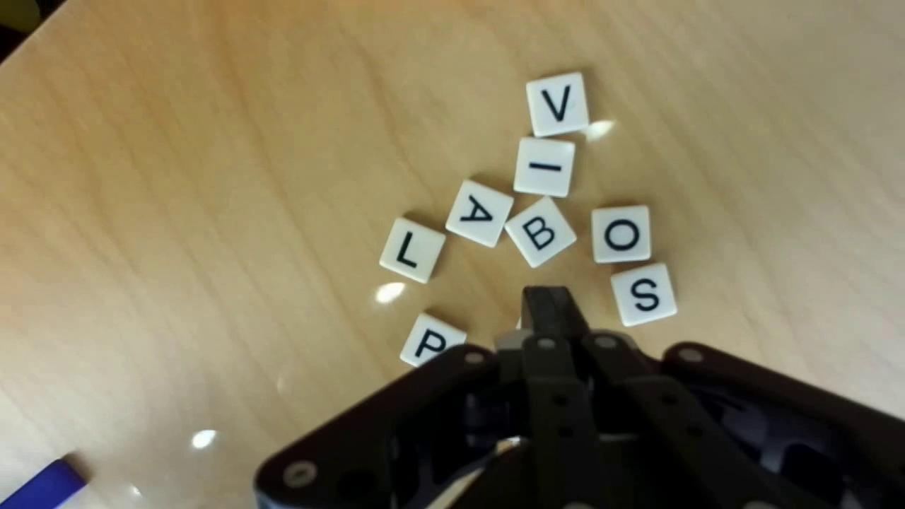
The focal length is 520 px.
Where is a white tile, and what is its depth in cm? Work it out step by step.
Position in the image: (541, 234)
Opposite edges: (517, 247), (563, 216)
Apparent span = √((563 − 517)² + (247 − 216)²) = 55 px
Actual span ≈ 1.9 cm
Distance from the camera = focal length × actual span ÷ apparent span = 520 × 1.9 ÷ 55 = 18.0 cm
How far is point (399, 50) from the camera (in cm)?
17.9
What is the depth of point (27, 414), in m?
0.20
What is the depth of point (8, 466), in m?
0.21
